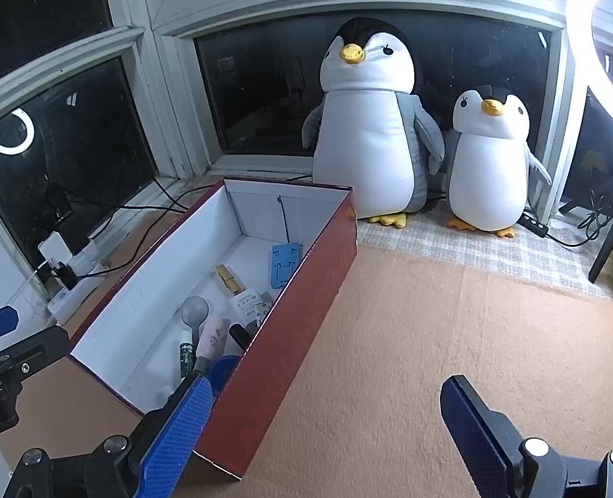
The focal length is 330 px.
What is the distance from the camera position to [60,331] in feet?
0.462

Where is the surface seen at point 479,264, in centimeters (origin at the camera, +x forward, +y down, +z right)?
(39.2, 1.5, 22.9)

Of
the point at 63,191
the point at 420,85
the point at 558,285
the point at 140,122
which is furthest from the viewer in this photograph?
the point at 140,122

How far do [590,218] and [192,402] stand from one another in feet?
1.796

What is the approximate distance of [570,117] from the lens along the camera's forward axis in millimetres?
321

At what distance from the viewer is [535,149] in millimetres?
415

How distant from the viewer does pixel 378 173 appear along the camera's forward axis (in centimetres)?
42.8

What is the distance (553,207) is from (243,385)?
1.727 ft

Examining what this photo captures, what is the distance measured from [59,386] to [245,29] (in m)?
0.651

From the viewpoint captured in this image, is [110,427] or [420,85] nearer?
[110,427]

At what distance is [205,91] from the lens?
624 mm

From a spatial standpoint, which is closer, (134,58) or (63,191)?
(63,191)

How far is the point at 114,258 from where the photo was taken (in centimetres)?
52.2

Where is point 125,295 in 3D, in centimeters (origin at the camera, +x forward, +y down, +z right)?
(31.7, 4.6, -19.9)

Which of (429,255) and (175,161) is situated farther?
(175,161)

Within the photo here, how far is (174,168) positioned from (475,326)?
669 mm

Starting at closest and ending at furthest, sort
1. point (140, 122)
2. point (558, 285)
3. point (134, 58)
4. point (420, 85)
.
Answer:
point (558, 285)
point (420, 85)
point (134, 58)
point (140, 122)

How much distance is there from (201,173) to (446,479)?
28.47 inches

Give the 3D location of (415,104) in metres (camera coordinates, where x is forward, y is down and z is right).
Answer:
(0.401, -0.203, 0.145)

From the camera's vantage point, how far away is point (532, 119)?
396mm

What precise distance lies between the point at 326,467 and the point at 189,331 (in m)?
0.226

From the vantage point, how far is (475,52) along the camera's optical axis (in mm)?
379

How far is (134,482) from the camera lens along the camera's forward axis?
55 mm
